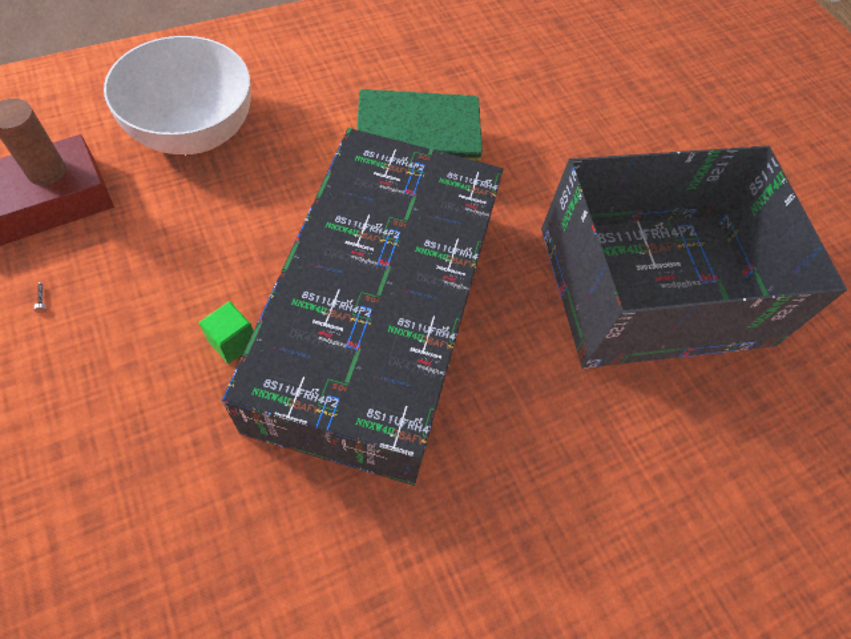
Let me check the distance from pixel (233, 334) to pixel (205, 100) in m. 0.235
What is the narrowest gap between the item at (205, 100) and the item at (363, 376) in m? 0.085
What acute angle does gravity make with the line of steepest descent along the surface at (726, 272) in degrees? 90
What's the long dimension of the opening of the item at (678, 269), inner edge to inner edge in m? 0.145
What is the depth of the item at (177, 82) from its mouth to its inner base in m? 0.044
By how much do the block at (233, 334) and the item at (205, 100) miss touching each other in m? 0.133
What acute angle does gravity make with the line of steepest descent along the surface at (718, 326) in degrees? 0
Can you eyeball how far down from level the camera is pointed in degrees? 61
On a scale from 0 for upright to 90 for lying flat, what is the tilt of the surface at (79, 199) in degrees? 1
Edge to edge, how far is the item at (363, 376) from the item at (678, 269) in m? 0.040
